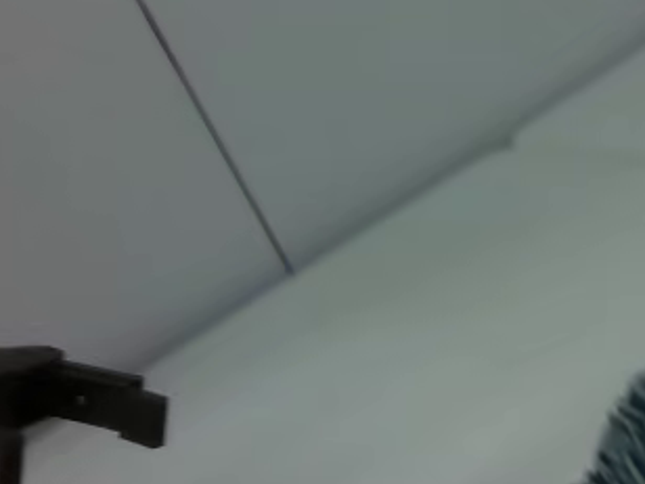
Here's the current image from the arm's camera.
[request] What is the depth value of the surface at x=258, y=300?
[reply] 937 mm
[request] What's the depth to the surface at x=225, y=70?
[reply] 915 mm
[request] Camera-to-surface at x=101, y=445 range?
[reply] 834 mm
